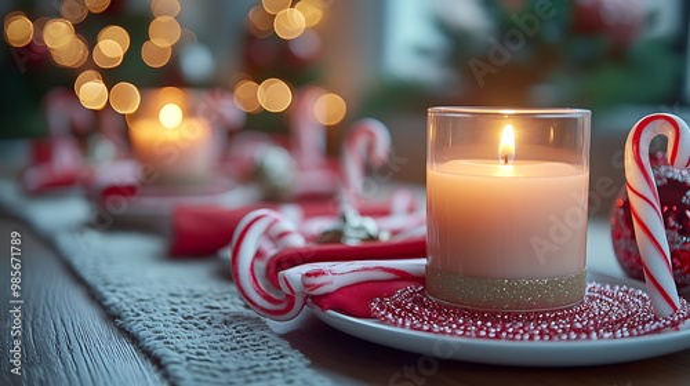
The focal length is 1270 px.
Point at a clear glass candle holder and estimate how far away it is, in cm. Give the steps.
Location: (507, 207)
Edge pixels: (507, 109), (507, 309)
Span in the image = 309 − 109 = 200 px
Physical span ≈ 9.9 cm
Distance from the camera = focal length × physical span / span in the image = 1270 × 9.9 / 200 = 62.9 cm
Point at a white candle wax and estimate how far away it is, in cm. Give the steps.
Location: (507, 218)
Edge pixels: (428, 215), (585, 222)
Span in the image = √((585 − 428)² + (222 − 215)²) = 157 px
Physical span ≈ 7.8 cm
Distance from the camera = focal length × physical span / span in the image = 1270 × 7.8 / 157 = 63.1 cm
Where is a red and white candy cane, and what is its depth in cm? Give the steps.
Location: (297, 252)
Edge pixels: (231, 263), (424, 254)
Span in the image = √((424 − 231)² + (263 − 254)²) = 193 px
Physical span ≈ 10.3 cm
Distance from the camera = focal length × physical span / span in the image = 1270 × 10.3 / 193 = 67.8 cm
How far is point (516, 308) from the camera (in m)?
0.62
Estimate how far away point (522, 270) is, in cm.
62.1
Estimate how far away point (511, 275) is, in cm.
62.1
